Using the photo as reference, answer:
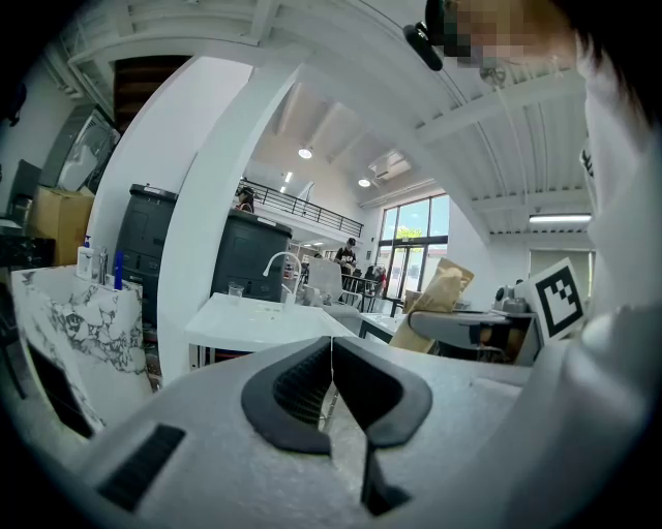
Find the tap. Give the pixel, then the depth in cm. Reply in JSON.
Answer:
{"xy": [291, 298], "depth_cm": 92.2}

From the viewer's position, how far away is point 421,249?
5452 mm

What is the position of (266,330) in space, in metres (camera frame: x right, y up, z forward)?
(-0.277, -0.292, 0.601)

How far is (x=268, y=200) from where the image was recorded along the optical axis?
5.432 metres

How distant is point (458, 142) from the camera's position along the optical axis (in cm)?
128.9

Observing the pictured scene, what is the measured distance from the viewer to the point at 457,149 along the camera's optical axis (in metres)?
1.386

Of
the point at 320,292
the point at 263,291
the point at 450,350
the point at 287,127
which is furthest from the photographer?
the point at 287,127

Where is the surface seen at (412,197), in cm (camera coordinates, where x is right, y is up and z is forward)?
(325.9, 258.2, 570.0)

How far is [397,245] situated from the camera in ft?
20.738

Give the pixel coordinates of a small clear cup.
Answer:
(237, 293)

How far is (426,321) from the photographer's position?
14.9 centimetres

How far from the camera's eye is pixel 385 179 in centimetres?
610.2

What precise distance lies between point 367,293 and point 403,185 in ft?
15.460

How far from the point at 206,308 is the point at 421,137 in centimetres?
243.9

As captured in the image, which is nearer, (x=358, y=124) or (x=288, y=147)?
(x=358, y=124)

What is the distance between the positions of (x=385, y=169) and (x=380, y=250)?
3.518 m

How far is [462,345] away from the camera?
117 millimetres

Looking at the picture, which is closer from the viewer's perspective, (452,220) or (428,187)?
(452,220)

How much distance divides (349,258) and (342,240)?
3.840 m
